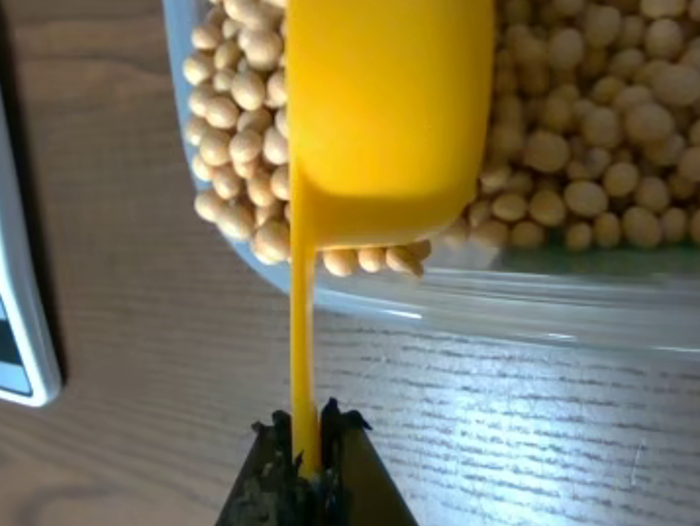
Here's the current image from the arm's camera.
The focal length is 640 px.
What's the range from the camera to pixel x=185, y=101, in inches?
5.2
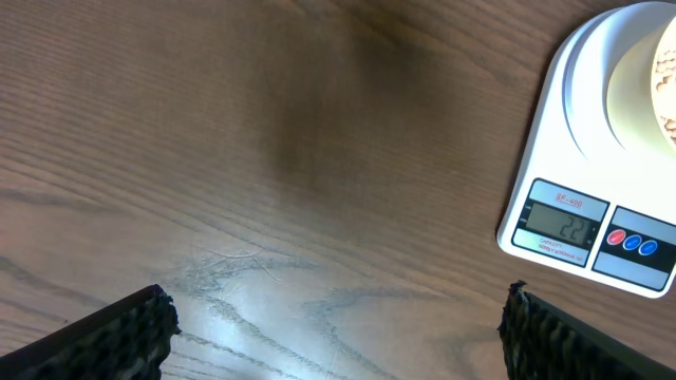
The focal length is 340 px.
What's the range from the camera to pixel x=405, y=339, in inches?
10.5
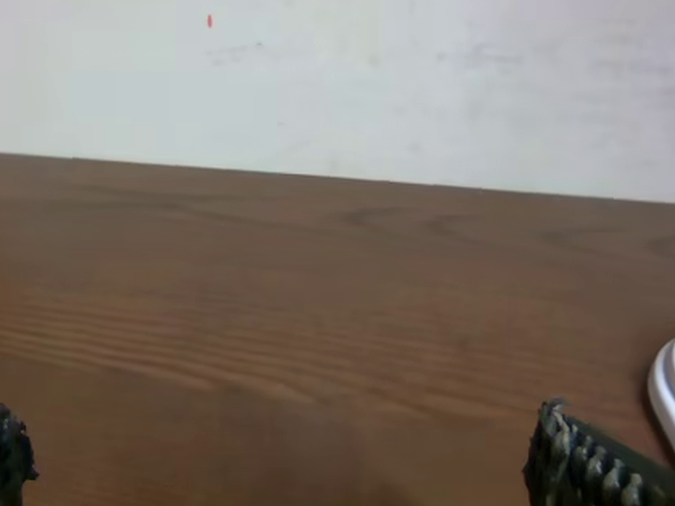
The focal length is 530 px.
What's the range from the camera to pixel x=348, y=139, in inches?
23.7
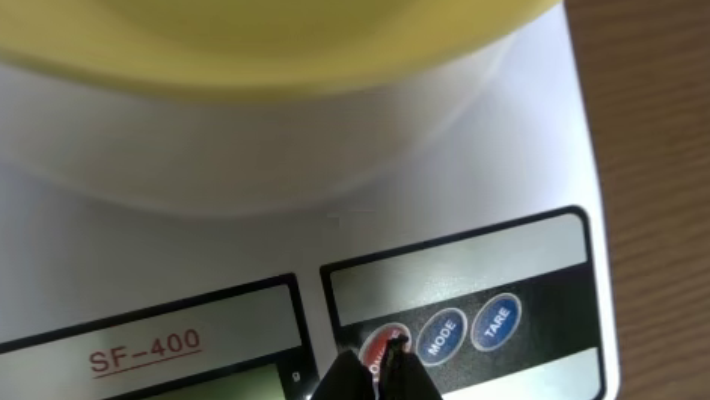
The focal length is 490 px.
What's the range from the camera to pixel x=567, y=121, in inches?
4.6
